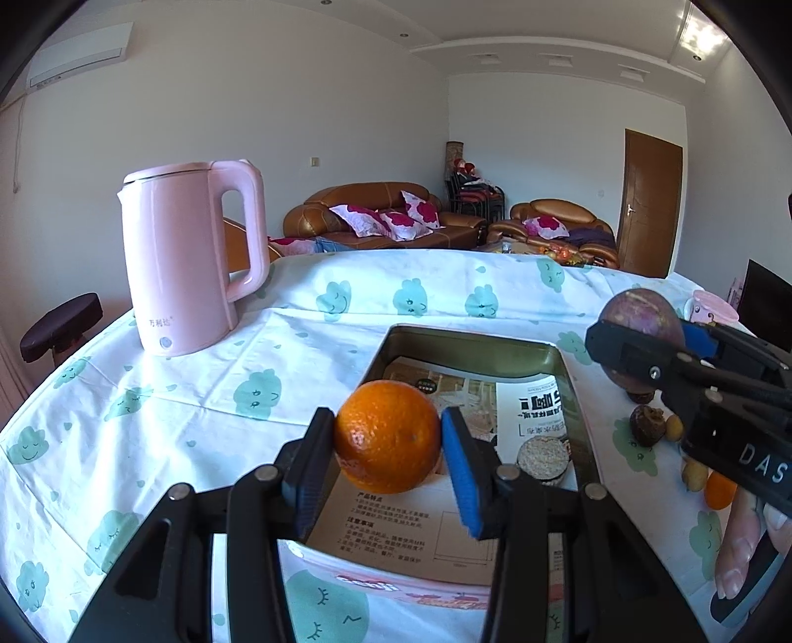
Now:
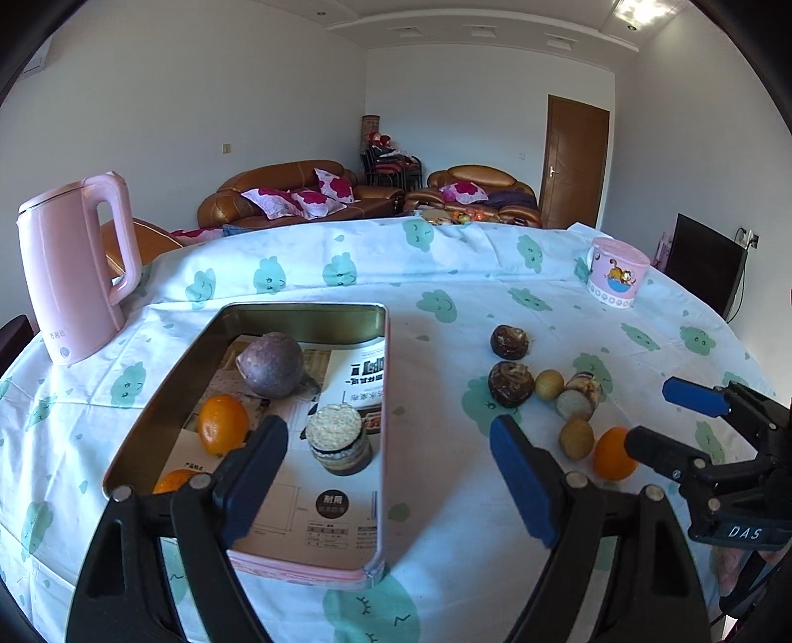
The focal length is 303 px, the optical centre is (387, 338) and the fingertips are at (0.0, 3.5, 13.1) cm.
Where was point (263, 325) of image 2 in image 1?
[427, 350]
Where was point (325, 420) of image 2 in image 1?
[536, 450]
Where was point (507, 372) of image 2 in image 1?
[649, 415]
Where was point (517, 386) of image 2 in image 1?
[657, 428]
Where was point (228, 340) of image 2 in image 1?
[388, 360]
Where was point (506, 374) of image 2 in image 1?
[648, 416]
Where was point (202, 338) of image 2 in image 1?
[377, 355]
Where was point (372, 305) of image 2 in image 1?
[541, 343]
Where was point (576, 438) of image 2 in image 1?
[698, 476]
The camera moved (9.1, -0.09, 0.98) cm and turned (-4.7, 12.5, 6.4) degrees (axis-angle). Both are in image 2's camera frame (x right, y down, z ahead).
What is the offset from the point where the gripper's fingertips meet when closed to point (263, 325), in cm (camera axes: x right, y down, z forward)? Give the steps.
Match in image 1: (427, 350)
Lens distortion: too large to triangulate
Depth by eye ≈ 26.3 cm
Right of the camera ≈ -11.4 cm
Down from the camera ≈ -1.2 cm
From the fingertips = (right, down, depth) − fingertips = (-11.4, -1.2, 26.3) − (0.0, 3.5, 13.1) = (-11.4, -4.7, 13.2) cm
Between the fingers? no
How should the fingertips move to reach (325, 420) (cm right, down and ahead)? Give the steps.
Match in image 1: (536, 450)
Lens distortion: too large to triangulate
Depth by eye ≈ 16.4 cm
Right of the camera ≈ -3.5 cm
Down from the camera ≈ 4.6 cm
From the fingertips = (right, down, depth) − fingertips = (-3.5, 4.6, 16.4) − (0.0, 3.5, 13.1) = (-3.5, 1.1, 3.3) cm
Between the fingers? no
